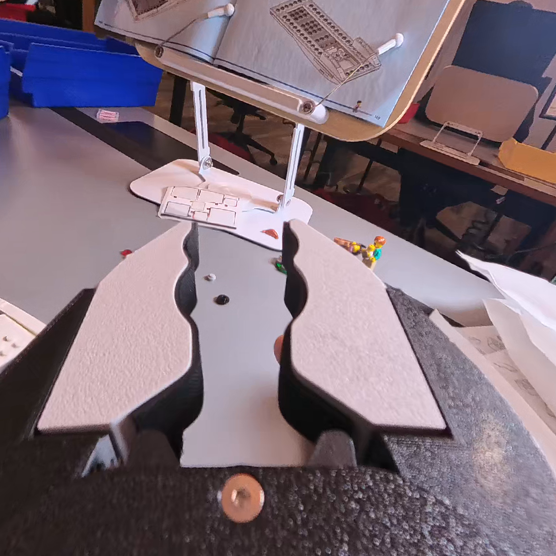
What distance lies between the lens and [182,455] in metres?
0.21

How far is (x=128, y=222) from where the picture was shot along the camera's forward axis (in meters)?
0.37

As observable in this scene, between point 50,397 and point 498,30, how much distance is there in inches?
64.31

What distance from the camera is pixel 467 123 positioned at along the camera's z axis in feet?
4.86

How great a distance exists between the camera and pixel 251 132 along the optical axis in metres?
3.52

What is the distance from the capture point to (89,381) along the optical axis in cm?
6.8

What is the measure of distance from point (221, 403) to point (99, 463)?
0.616ft

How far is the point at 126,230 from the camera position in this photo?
35.7 cm

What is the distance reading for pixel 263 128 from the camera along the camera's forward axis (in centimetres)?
381.3

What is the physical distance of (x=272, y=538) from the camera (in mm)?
49

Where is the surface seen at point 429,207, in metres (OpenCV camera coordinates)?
(0.823, -0.411, 2.053)

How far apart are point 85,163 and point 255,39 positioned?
277 mm

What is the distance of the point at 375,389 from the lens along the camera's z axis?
2.87 inches

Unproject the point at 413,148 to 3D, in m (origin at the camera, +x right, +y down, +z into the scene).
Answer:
(0.534, -0.532, 1.454)

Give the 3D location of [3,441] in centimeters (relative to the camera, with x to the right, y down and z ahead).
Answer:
(-4.6, 2.7, 5.8)

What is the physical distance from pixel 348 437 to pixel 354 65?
0.34 metres
